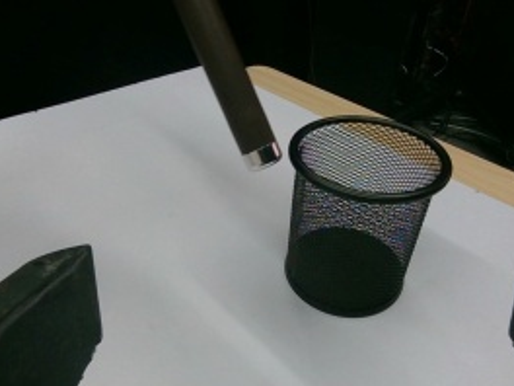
[request] Once the image is turned upside down by a half-turn rotation, is the cup on the right or left of the handle?
[reply] Left.
[request] If only the left half of the picture were blacked out, would the cup be mostly blacked out too?
[reply] No.
